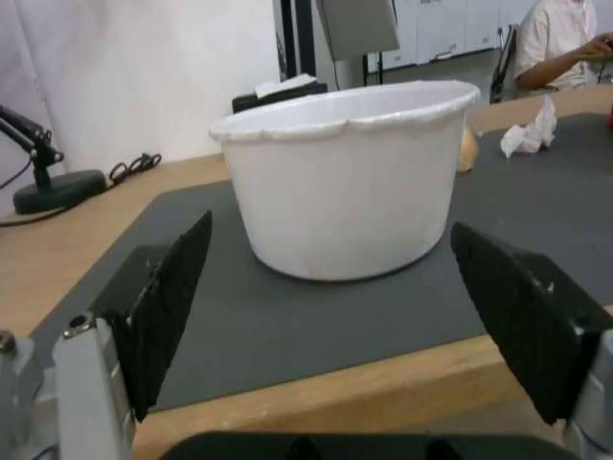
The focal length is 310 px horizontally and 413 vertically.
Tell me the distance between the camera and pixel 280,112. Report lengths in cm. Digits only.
36.5
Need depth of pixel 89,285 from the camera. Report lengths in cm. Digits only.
28.4
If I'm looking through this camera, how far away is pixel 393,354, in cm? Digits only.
18.4
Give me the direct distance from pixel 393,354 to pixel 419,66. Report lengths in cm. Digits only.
288.2
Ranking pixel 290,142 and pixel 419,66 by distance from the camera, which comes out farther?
pixel 419,66
